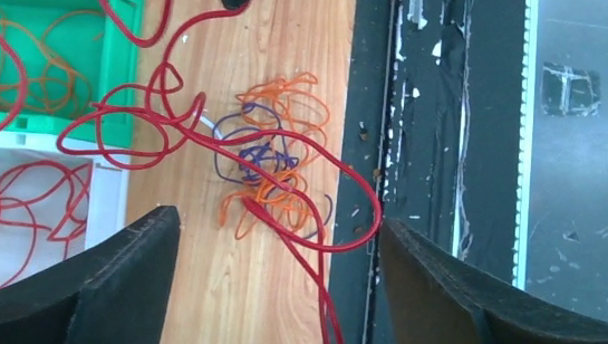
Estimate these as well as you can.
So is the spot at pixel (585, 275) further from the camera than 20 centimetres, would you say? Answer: yes
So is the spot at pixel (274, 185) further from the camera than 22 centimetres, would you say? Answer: yes
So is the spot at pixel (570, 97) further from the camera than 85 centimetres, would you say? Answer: no
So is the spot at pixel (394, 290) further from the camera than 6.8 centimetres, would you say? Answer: yes
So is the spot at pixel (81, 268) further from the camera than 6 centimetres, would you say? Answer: yes
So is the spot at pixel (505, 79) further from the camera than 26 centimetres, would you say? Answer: yes
